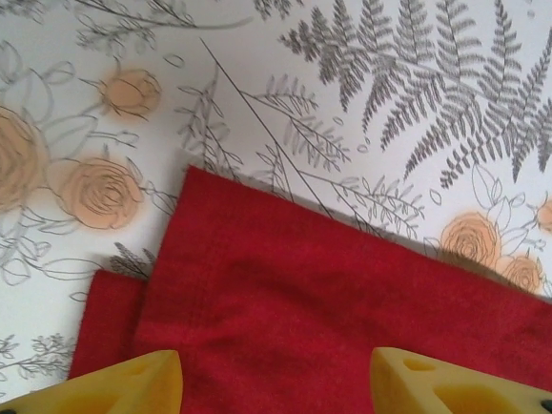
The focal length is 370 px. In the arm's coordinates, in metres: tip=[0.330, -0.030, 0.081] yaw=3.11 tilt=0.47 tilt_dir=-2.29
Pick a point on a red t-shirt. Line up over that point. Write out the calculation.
Red t-shirt: at (276, 300)
Going straight down, the gripper lands at: (228, 299)
Gap right in the image ≈ 0.021 m
Gap up in the image ≈ -0.001 m
Image right, in the arm's axes = (cos(yaw), sin(yaw)) = (cos(3.11), sin(3.11)) = (-1.000, 0.032)
Image up, in the arm's axes = (-sin(yaw), cos(yaw)) = (-0.032, -1.000)
Move = gap right × image right + gap up × image up = 0.021 × (-1.000, 0.032) + (-0.001) × (-0.032, -1.000) = (-0.021, 0.002) m
New position = tip + move = (0.330, -0.030) + (-0.021, 0.002) = (0.309, -0.028) m
Distance to move = √((-0.021)² + 0.002²) = 0.021 m
Lined up before moving (within 0.02 m)? 0.021 ≥ 0.02, so no
